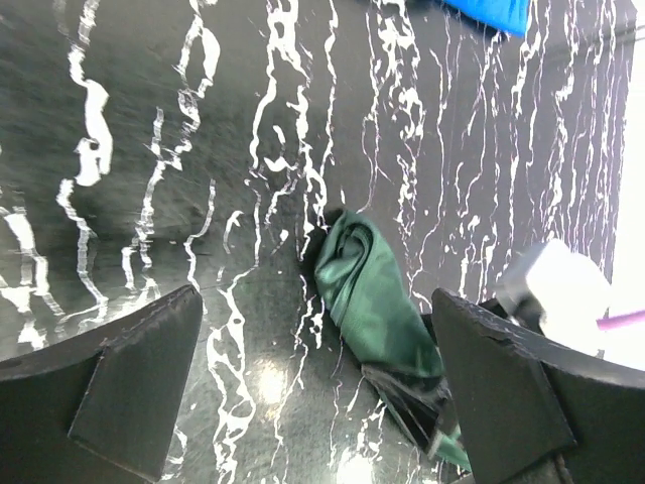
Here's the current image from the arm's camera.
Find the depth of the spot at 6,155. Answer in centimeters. Around 17.9 centimeters
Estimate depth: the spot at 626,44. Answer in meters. Around 0.661 meters
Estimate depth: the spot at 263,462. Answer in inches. Around 10.8 inches
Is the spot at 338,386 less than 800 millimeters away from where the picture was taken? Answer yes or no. Yes
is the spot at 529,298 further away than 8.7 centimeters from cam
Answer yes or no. Yes
